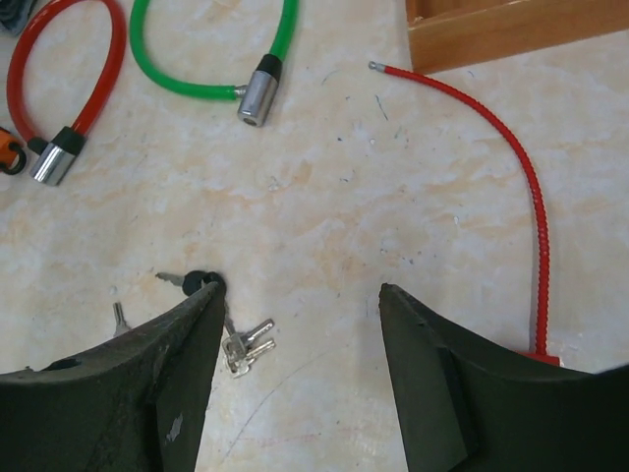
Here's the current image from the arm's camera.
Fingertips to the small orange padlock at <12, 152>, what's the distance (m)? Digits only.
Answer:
0.444
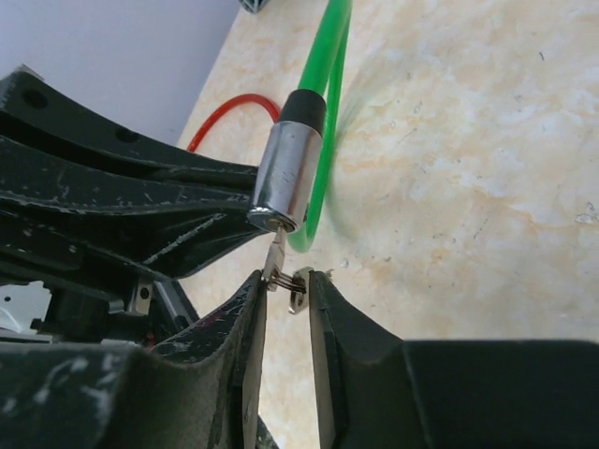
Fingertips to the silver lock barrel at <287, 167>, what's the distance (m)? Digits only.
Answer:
0.044
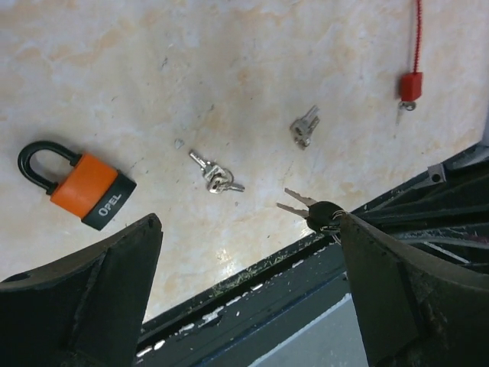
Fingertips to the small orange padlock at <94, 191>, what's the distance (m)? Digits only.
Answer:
0.130
